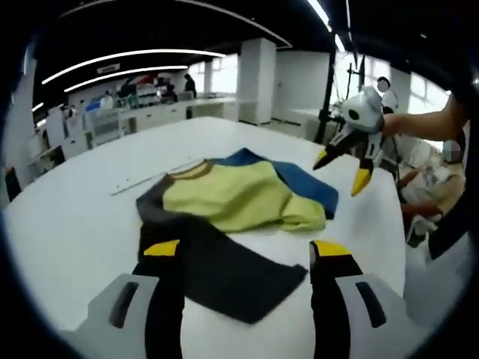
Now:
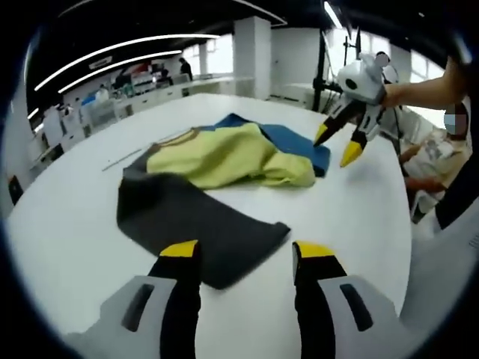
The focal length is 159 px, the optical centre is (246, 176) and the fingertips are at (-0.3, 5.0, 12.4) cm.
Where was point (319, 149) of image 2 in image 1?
[329, 192]
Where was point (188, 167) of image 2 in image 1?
[209, 210]
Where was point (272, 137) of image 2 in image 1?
[286, 179]
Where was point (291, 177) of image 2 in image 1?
[306, 222]
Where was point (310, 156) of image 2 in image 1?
[322, 201]
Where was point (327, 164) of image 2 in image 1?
[336, 206]
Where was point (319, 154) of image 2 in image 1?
[329, 197]
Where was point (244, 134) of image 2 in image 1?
[261, 177]
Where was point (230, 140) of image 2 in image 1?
[248, 182]
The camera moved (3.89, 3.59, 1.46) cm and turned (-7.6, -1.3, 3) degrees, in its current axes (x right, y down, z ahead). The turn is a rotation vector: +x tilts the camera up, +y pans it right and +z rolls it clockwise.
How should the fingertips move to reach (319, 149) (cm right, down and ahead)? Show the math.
Match in image 1: (329, 192)
Lens distortion: too large to triangulate
Depth ≈ 30.0 cm
Right of the camera ≈ 15.2 cm
Down from the camera ≈ -5.4 cm
From the fingertips = (right, down, depth) - fingertips = (15.2, -5.4, 30.0) - (-0.3, 5.0, 12.4) = (15.5, -10.4, 17.6) cm
Between the fingers? no
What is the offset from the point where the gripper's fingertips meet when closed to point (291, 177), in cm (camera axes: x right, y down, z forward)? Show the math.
Match in image 1: (306, 222)
Lens distortion: too large to triangulate
Depth ≈ 22.0 cm
Right of the camera ≈ 6.4 cm
Down from the camera ≈ 0.2 cm
From the fingertips = (right, down, depth) - fingertips = (6.4, 0.2, 22.0) - (-0.3, 5.0, 12.4) = (6.7, -4.8, 9.6) cm
Between the fingers? no
